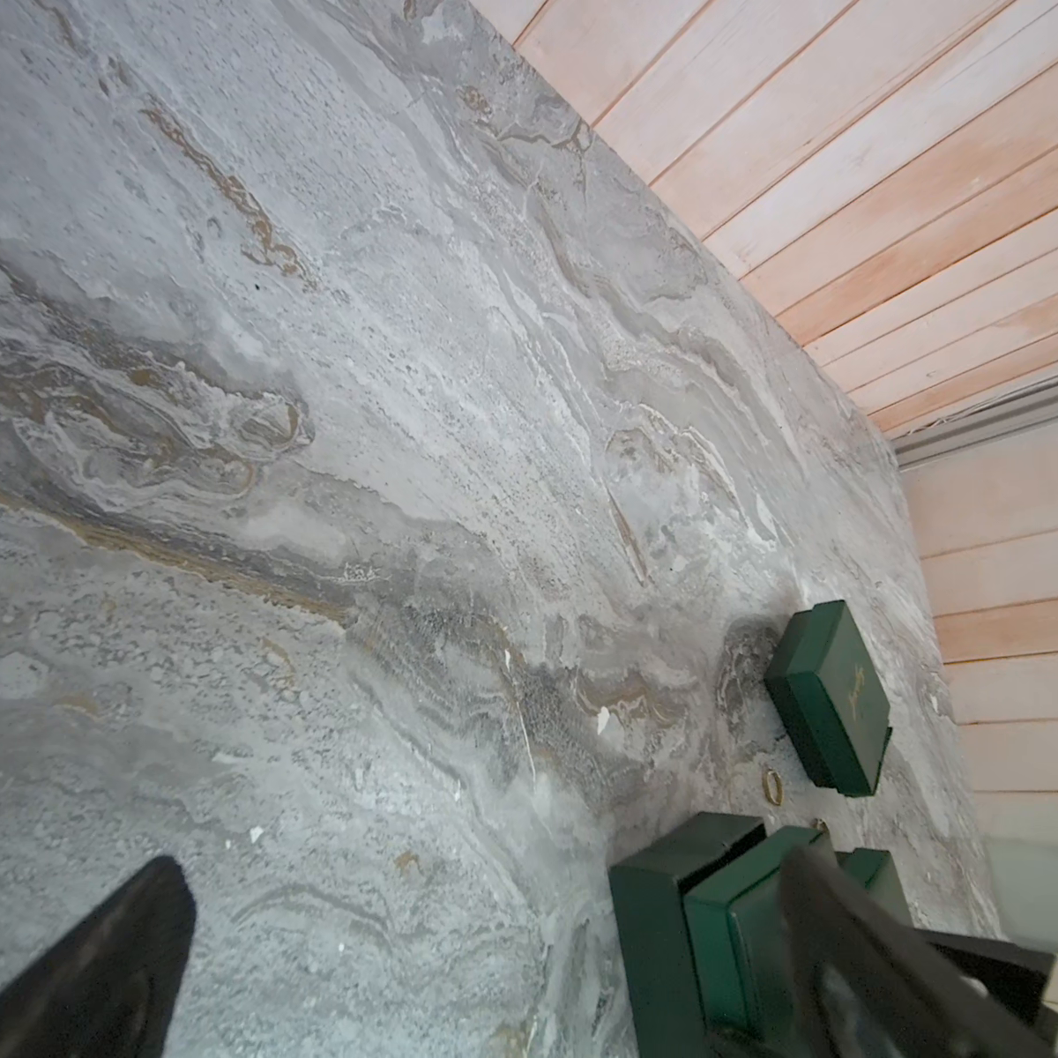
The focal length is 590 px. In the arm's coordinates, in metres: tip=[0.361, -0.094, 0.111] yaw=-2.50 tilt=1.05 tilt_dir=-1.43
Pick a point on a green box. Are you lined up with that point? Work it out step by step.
Green box: at (824, 681)
Going straight down, the gripper lands at: (258, 845)
Gap right in the image ≈ 0.312 m
Gap up in the image ≈ 0.072 m
Image right, in the arm's axes = (cos(yaw), sin(yaw)) = (cos(-2.50), sin(-2.50)) = (-0.801, -0.598)
Image up, in the arm's axes = (-sin(yaw), cos(yaw)) = (0.598, -0.801)
Move = gap right × image right + gap up × image up = 0.312 × (-0.801, -0.598) + 0.072 × (0.598, -0.801) = (-0.207, -0.244) m
Goal = tip + move = (0.361, -0.094) + (-0.207, -0.244) = (0.154, -0.338) m
Distance to move = √((-0.207)² + (-0.244)²) = 0.320 m
Lined up (within 0.02 m)? 0.320 ≥ 0.02, so no
